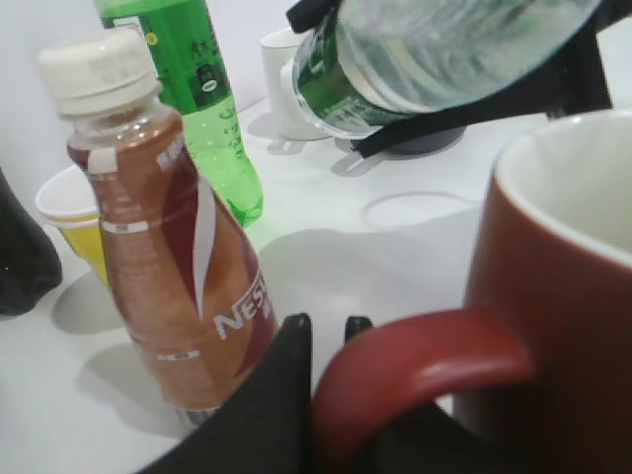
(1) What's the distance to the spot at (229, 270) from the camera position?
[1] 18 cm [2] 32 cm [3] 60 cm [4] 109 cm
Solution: [1] 18 cm
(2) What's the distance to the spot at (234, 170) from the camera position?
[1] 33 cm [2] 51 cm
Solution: [1] 33 cm
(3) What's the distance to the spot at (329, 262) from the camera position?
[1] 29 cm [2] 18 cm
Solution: [1] 29 cm
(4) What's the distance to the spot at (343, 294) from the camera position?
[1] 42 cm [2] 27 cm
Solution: [2] 27 cm
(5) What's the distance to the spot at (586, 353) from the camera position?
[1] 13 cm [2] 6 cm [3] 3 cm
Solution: [2] 6 cm
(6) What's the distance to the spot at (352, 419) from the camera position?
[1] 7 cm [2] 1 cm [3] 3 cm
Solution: [1] 7 cm
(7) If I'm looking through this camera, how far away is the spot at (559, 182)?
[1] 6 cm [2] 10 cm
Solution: [2] 10 cm
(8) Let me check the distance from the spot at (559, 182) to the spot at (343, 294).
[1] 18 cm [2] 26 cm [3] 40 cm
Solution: [1] 18 cm
